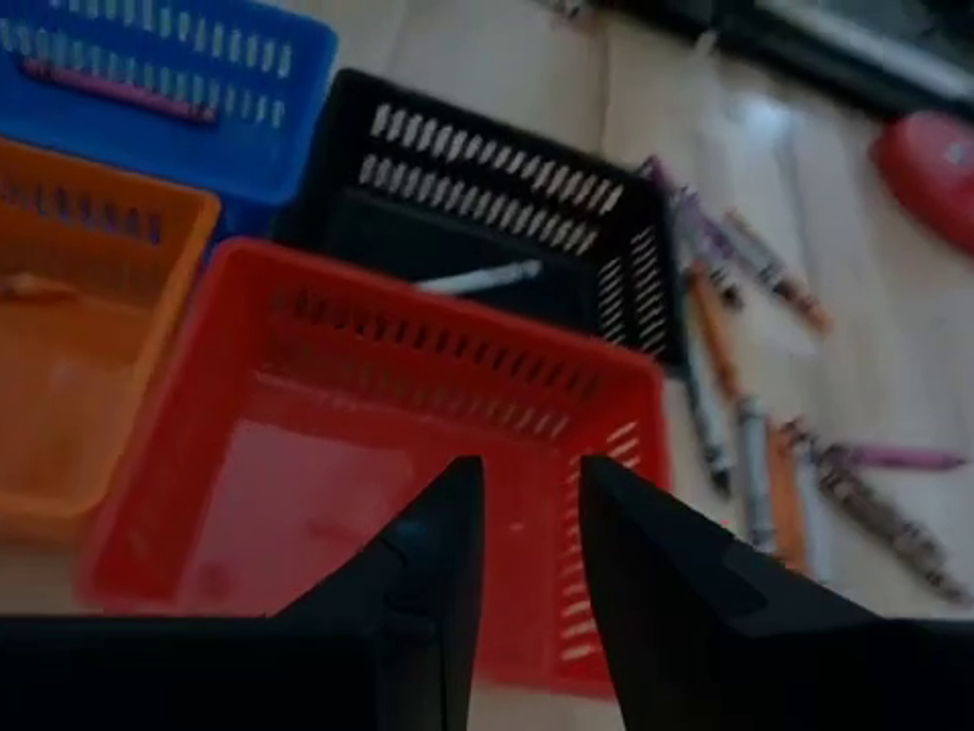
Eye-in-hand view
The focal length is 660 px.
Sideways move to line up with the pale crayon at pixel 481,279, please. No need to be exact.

5 millimetres to the left.

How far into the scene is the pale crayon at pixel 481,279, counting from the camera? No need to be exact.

Around 292 millimetres.

